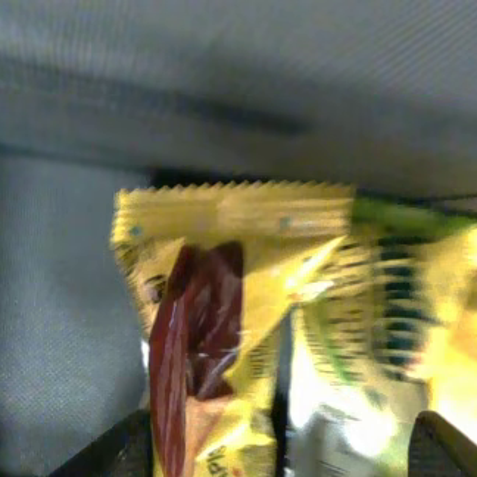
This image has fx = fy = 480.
My hand camera: how far up or down to the yellow packet near (223, 248) from my aim (centimeters)? Reply in plain English.
=> In the eye-in-hand camera, the up/down gap between the gripper's aim and the yellow packet near (223, 248) is 3.5 centimeters up.
If I wanted my jaws lined up with the yellow packet near (223, 248), how far would I slide sideways (centimeters)? Reply in plain English.
=> The off-center distance of the yellow packet near (223, 248) from the gripper centerline is 1.0 centimeters left.
what is distance of the yellow packet near (223, 248) to the camera
Use centimeters. Reply in plain English.
=> The yellow packet near (223, 248) is at a depth of 9.1 centimeters.
